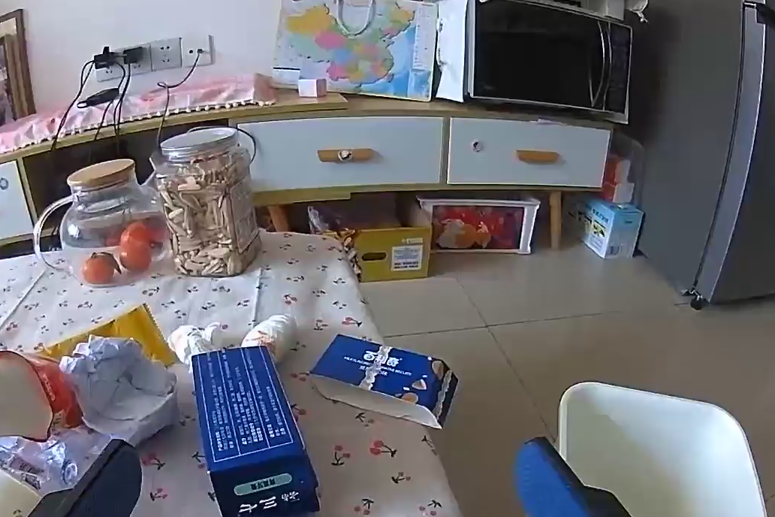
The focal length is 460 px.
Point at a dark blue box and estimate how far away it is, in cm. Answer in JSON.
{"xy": [262, 475], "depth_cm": 24.1}
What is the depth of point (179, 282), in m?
0.490
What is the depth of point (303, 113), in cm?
94.8
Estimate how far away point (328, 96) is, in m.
1.019
